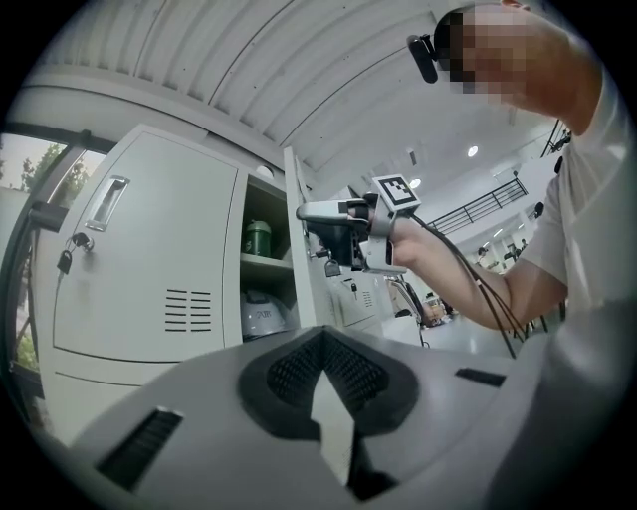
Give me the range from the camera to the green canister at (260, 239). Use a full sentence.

The distance from the camera to the green canister at (260, 239) is 430 millimeters.

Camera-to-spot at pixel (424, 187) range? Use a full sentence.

Along the camera's viewing axis, the spot at pixel (424, 187) is 4824 millimeters out.

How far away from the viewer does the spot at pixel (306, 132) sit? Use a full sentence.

Judging by eye, the spot at pixel (306, 132) is 1155 millimeters from the camera.

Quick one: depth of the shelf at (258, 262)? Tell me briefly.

The shelf at (258, 262) sits 348 millimeters from the camera.

